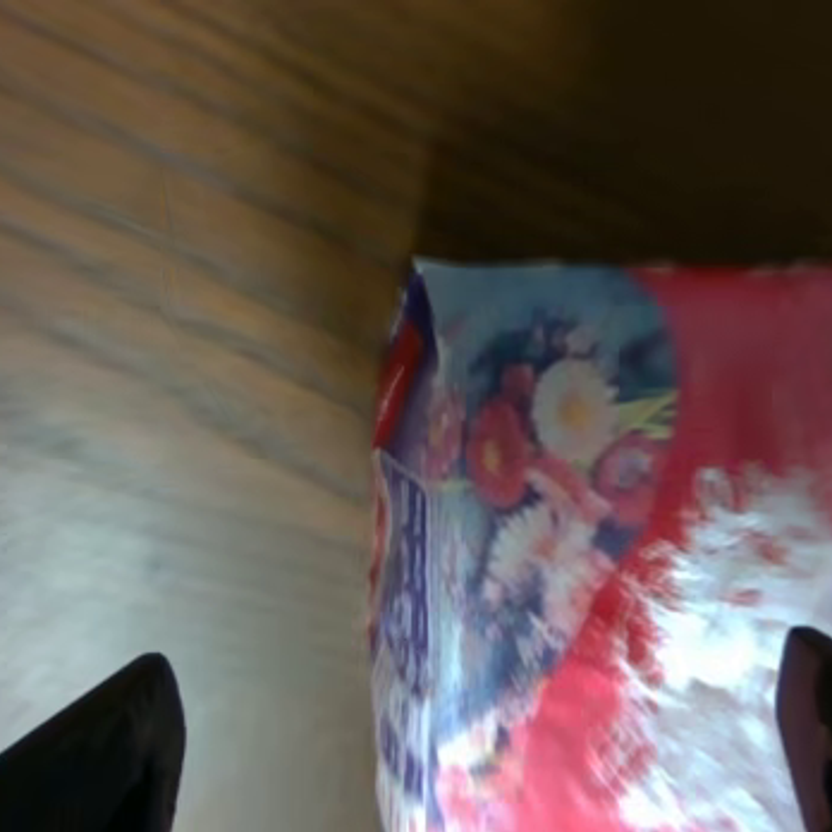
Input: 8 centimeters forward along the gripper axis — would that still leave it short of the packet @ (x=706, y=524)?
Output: No
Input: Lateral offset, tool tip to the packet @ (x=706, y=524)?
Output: 3.9 centimeters right
